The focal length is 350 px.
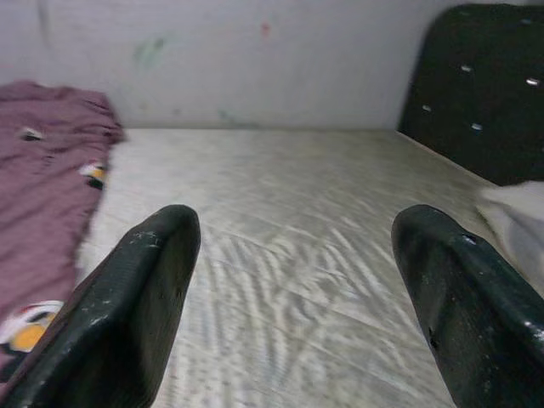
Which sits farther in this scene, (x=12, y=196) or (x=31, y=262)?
(x=12, y=196)

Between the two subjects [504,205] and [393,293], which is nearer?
[393,293]

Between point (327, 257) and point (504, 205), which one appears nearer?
point (327, 257)

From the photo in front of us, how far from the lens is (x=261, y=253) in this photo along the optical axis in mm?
714

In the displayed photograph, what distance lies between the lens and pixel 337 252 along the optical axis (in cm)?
74.8

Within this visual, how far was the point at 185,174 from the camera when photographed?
38.43 inches

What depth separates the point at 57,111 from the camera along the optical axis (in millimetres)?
1033

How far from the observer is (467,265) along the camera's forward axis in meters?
0.068

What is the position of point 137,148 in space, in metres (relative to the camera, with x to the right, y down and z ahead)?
(-0.438, -0.179, 1.094)

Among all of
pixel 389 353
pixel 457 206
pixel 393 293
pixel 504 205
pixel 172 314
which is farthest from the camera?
pixel 457 206

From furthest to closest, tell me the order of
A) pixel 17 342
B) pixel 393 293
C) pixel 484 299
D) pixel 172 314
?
pixel 393 293 → pixel 17 342 → pixel 172 314 → pixel 484 299

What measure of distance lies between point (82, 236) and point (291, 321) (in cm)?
44.6

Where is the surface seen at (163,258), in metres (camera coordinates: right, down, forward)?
(-0.024, 0.011, 0.073)

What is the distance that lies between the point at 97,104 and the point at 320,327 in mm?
1010

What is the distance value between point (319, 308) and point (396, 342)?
13.4 centimetres

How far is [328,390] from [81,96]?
1.130m

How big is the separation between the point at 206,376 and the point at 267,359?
0.292ft

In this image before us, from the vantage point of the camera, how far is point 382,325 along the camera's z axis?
0.582 meters

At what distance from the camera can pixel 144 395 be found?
0.070 meters

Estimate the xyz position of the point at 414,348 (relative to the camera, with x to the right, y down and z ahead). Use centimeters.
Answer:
(22.2, 23.0, 54.7)

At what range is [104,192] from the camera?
2.773 ft

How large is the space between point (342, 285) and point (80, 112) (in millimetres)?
943

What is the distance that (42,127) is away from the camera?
0.977 m
